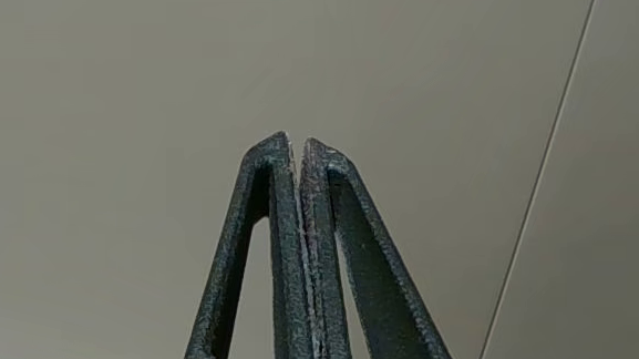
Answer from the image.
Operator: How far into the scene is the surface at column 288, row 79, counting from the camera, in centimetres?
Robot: 35.5
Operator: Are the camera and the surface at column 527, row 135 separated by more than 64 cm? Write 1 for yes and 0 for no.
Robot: 0
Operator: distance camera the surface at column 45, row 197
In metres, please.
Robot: 0.370
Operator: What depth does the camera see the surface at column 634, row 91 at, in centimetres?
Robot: 36.0
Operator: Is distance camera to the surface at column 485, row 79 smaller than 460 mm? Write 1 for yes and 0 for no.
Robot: 1
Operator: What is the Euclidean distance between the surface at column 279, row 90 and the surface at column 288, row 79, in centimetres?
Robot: 0.7
